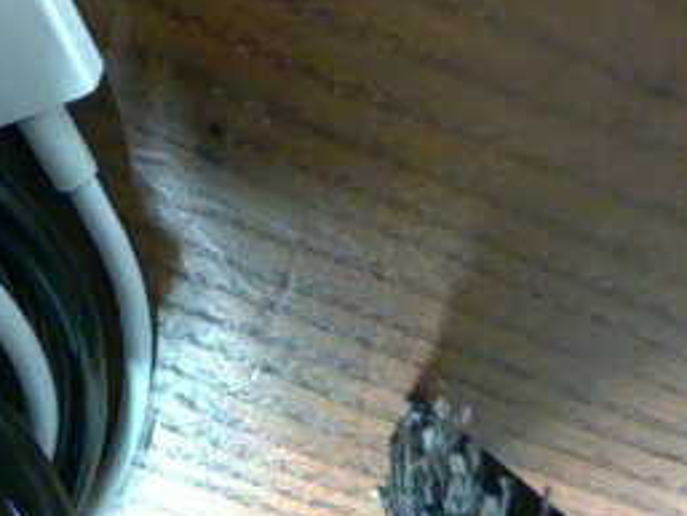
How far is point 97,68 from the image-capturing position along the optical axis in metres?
0.070

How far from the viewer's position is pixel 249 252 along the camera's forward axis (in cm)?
8.5

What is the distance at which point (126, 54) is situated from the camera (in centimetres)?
7.3

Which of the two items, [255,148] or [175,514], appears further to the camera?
[175,514]

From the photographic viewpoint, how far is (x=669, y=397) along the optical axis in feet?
0.330

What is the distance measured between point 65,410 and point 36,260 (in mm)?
17

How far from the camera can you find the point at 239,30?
0.073m

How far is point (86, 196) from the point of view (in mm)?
76

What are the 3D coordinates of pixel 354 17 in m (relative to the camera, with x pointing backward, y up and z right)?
(-0.074, 0.020, 0.001)

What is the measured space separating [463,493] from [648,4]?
0.045m

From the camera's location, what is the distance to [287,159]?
80 mm

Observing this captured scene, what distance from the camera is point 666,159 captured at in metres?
0.085

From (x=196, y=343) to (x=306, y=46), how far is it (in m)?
0.033

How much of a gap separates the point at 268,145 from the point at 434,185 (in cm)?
1.6

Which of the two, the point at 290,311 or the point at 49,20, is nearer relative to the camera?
the point at 49,20

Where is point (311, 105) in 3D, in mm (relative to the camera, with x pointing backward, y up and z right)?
(-78, 14, -3)

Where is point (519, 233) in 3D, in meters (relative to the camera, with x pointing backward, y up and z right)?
(-0.088, 0.002, 0.016)

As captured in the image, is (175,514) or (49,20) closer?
(49,20)

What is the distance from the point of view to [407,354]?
9.4cm

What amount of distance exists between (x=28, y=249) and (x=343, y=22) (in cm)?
3.3

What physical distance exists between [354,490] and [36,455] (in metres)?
0.042
